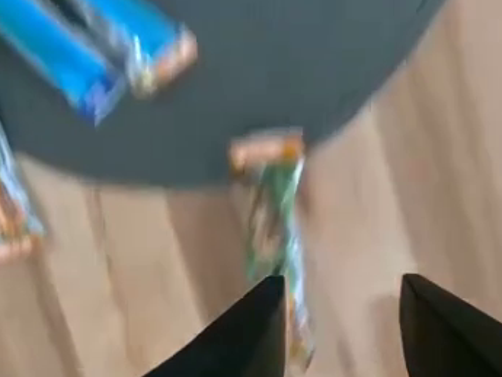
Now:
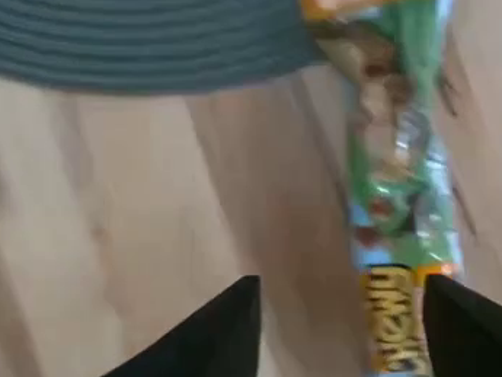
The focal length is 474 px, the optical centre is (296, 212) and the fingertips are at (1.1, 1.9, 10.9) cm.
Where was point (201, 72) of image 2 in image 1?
[173, 181]
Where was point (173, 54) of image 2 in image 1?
[158, 171]
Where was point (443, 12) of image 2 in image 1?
[298, 173]
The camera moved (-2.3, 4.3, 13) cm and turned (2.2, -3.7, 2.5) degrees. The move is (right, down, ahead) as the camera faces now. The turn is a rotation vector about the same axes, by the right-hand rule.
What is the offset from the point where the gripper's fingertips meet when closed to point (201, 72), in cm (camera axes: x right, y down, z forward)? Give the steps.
In image 1: (173, 181)
Lens distortion: small
Without the rotation = (173, 181) rotated by (-2.2, 3.7, -2.5) degrees = (205, 204)
Parallax in y = 204 − 72 = 132 px
Pixels from centre = 204 − 212 = -8 px
Depth = (focal length × move down − pixels from centre × move ahead) / parallax = (474 × 4.3 − (-8) × 13) / 132 = (2038.2 − (-104)) / 132 = 2142.2 / 132 = 16.2 cm
Right of the camera = (x − centre x) × depth / focal length = (201 − 296) × 16.2 / 474 = -3.2 cm
Down from the camera = (y − centre y) × depth / focal length = (72 − 212) × 16.2 / 474 = -4.8 cm
Offset = (right, down, depth) − fingertips = (-3.2, -4.8, 16.2) − (1.1, 1.9, 10.9) = (-4.3, -6.7, 5.3) cm
Is that point where the fingertips would close? no
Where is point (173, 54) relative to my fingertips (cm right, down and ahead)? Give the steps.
In image 1: (158, 171)
Lens distortion: small
Without the rotation = (158, 171) rotated by (-2.2, 3.7, -2.5) degrees = (190, 195)
Parallax in y = 195 − 54 = 141 px
Pixels from centre = 195 − 212 = -17 px
Depth = (focal length × move down − pixels from centre × move ahead) / parallax = (474 × 4.3 − (-17) × 13) / 141 = (2038.2 − (-221)) / 141 = 2259.2 / 141 = 16.0 cm
Right of the camera = (x − centre x) × depth / focal length = (173 − 296) × 16.0 / 474 = -4.2 cm
Down from the camera = (y − centre y) × depth / focal length = (54 − 212) × 16.0 / 474 = -5.3 cm
Offset = (right, down, depth) − fingertips = (-4.2, -5.3, 16.0) − (1.1, 1.9, 10.9) = (-5.3, -7.2, 5.1) cm
Is that point where the fingertips would close? no
